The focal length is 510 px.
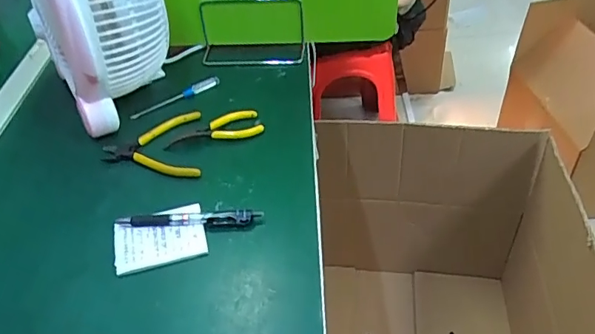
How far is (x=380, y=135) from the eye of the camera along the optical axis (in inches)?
38.22

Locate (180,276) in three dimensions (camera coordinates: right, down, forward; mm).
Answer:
(-108, 102, 473)

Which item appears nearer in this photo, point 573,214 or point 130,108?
point 130,108

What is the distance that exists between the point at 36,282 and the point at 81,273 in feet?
0.151

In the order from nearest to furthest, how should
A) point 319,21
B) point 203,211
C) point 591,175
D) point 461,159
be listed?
point 203,211 → point 319,21 → point 461,159 → point 591,175

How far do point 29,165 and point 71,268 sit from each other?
17.4cm

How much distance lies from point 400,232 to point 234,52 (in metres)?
0.619

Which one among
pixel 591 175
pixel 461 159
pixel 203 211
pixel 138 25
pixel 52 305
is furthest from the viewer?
pixel 591 175

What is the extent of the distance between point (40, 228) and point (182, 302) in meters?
0.194

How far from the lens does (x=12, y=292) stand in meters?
0.478

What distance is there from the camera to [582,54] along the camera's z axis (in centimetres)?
132.2

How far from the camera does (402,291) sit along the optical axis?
4.082 feet

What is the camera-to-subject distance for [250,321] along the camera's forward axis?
43.9cm

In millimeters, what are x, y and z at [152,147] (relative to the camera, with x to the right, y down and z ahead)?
(-171, -23, 600)

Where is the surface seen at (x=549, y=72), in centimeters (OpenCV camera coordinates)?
(66.4, -25.1, 134.2)

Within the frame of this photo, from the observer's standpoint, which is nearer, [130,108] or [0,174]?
[0,174]

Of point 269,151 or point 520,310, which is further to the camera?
point 520,310

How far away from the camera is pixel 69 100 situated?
26.55 inches

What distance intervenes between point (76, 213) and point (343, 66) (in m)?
0.872

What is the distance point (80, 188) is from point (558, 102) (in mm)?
1272

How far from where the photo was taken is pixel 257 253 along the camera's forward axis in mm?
489

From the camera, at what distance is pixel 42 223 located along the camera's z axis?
53.8cm

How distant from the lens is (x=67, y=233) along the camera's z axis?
52.9 cm
